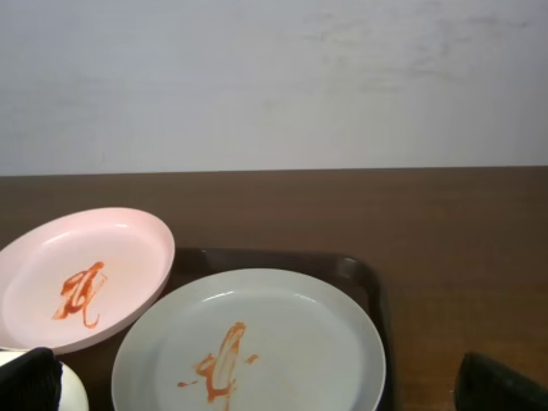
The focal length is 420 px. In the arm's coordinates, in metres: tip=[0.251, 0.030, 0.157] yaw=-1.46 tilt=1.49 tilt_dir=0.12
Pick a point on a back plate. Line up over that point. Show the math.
Back plate: at (69, 293)
Where the gripper would land: below the image
Offset right in the image ~ -0.187 m
Offset up in the image ~ 0.235 m
Image right, in the arm's axes = (cos(yaw), sin(yaw)) = (cos(-1.46), sin(-1.46)) = (0.111, -0.994)
Image up, in the arm's axes = (-sin(yaw), cos(yaw)) = (0.994, 0.111)
Move = offset right * image right + offset up * image up = -0.187 * (0.111, -0.994) + 0.235 * (0.994, 0.111) = (0.213, 0.212) m
Target = tip + move = (0.251, 0.030) + (0.213, 0.212) = (0.464, 0.242) m
Length of the move = sqrt(0.213**2 + 0.212**2) = 0.301 m
Already lined up (within 0.02 m)? 0.301 >= 0.02, so no
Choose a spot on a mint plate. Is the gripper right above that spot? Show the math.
Mint plate: at (249, 361)
Where the gripper would land: below the image
Offset right in the image ~ -0.019 m
Offset up in the image ~ 0.154 m
Image right, in the arm's axes = (cos(yaw), sin(yaw)) = (cos(-1.46), sin(-1.46)) = (0.111, -0.994)
Image up, in the arm's axes = (-sin(yaw), cos(yaw)) = (0.994, 0.111)
Move = offset right * image right + offset up * image up = -0.019 * (0.111, -0.994) + 0.154 * (0.994, 0.111) = (0.151, 0.036) m
Target = tip + move = (0.251, 0.030) + (0.151, 0.036) = (0.402, 0.066) m
Length of the move = sqrt(0.151**2 + 0.036**2) = 0.155 m
Lined up (within 0.02 m)? 0.155 >= 0.02, so no
